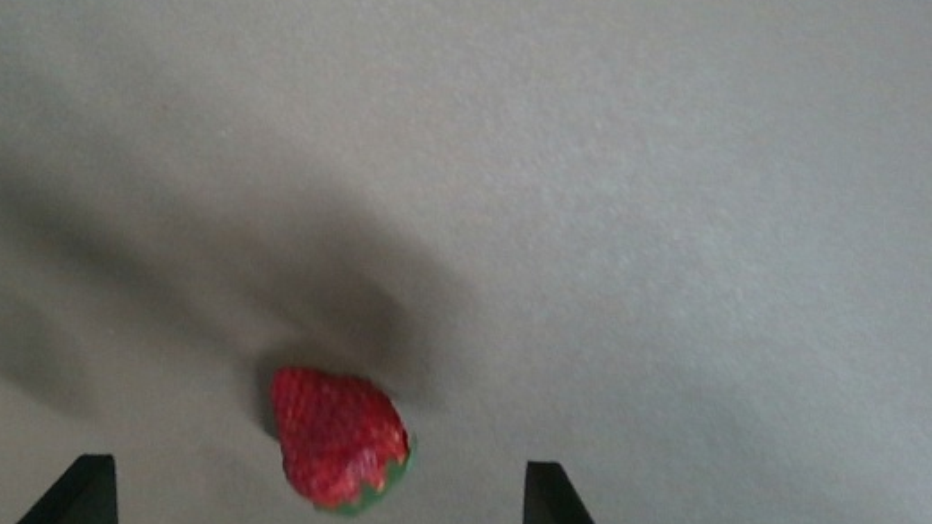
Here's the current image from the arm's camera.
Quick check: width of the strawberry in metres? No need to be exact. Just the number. 0.03
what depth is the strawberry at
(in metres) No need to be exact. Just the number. 0.16
